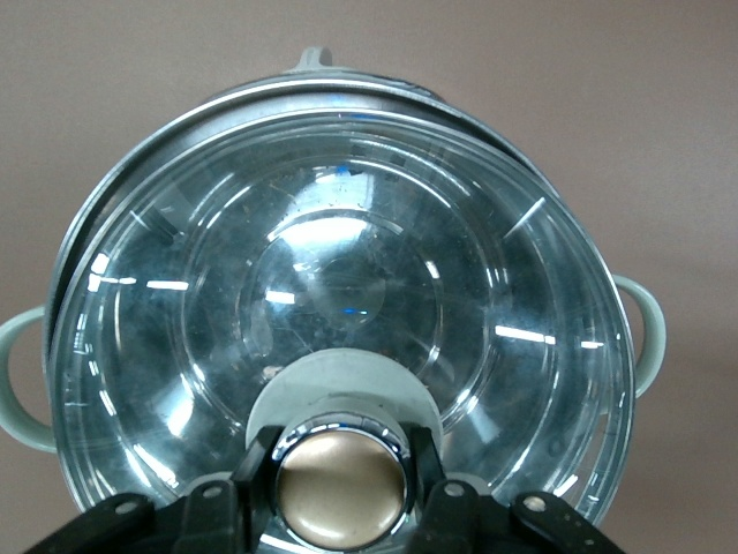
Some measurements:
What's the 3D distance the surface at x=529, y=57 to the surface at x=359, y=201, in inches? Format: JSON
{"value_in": 7.5}
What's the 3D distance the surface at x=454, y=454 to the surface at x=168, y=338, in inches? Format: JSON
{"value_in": 5.4}
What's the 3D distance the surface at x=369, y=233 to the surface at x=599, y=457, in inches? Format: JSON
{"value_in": 5.3}
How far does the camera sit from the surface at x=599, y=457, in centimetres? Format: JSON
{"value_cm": 18.4}
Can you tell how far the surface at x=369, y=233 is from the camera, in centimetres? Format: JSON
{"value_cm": 19.3}
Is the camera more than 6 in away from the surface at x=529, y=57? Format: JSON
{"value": true}
